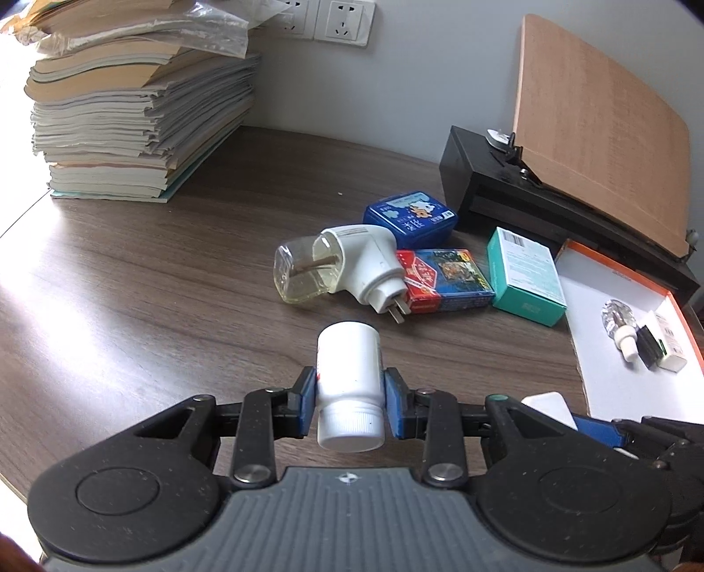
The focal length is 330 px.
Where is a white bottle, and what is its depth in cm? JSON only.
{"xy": [349, 383], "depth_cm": 13.1}
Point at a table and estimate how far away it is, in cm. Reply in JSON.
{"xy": [132, 308], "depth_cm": 20.9}
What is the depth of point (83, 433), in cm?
13.9
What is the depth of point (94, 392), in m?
0.159
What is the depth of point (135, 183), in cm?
28.5
